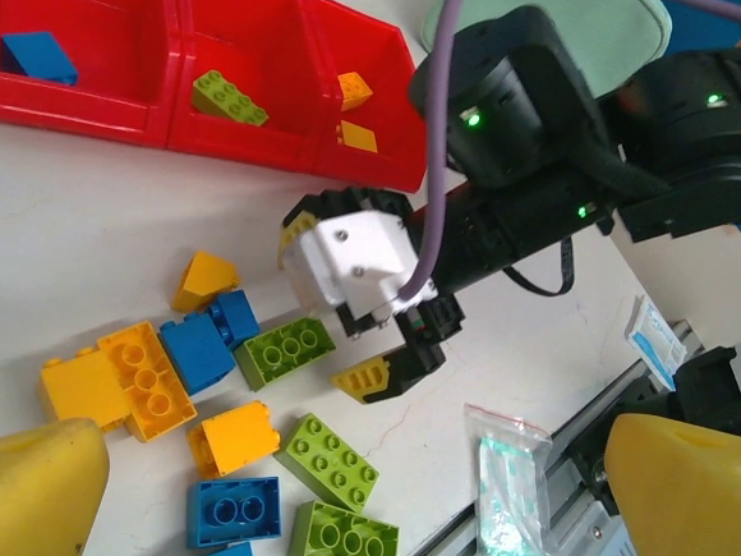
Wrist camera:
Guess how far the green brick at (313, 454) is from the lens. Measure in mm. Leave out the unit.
317
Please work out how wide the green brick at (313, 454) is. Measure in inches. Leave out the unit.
1.3
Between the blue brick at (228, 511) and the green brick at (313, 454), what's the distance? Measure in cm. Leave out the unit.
6.2
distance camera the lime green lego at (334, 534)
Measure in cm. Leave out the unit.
29.9
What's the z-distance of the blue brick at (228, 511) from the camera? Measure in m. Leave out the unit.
0.278
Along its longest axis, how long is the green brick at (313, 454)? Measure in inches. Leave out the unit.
2.5
